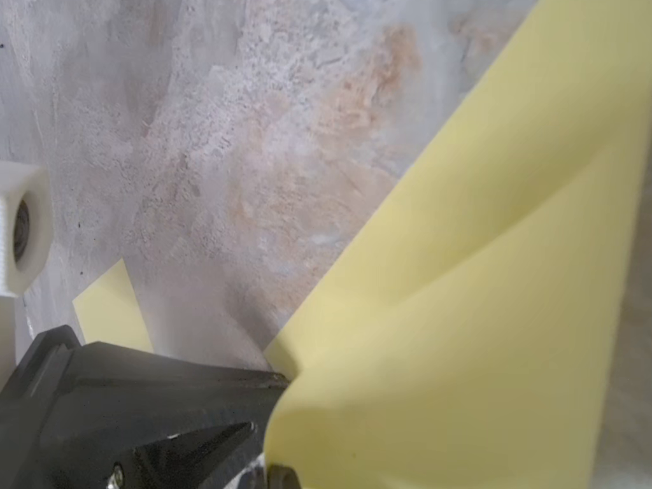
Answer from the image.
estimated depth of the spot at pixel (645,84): 0.080 m
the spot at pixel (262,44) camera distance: 0.136 m
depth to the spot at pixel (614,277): 0.089 m
